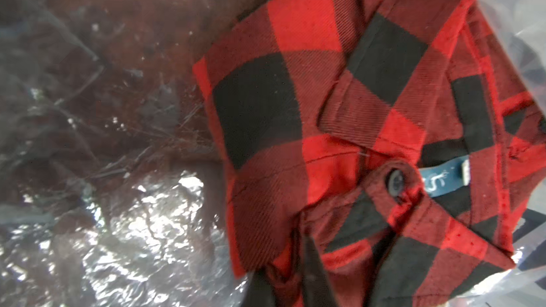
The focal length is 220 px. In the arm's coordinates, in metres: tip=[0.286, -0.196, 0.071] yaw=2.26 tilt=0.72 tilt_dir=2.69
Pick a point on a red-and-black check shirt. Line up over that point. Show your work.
Red-and-black check shirt: pixel (317, 81)
Going straight down, the gripper lands at: (230, 192)
Offset right in the image: about 0.021 m
Offset up in the image: about 0.065 m
Image right, in the arm's axes = (cos(yaw), sin(yaw)) = (cos(2.26), sin(2.26)) = (-0.636, 0.772)
Image up, in the arm's axes = (-sin(yaw), cos(yaw)) = (-0.772, -0.636)
Move = offset right * image right + offset up * image up = 0.021 * (-0.636, 0.772) + 0.065 * (-0.772, -0.636) = (-0.064, -0.025) m
Target = tip + move = (0.286, -0.196) + (-0.064, -0.025) = (0.222, -0.221) m
Distance to move = sqrt((-0.064)^2 + (-0.025)^2) = 0.069 m
Lined up before the move (within 0.02 m)? 0.069 >= 0.02, so no
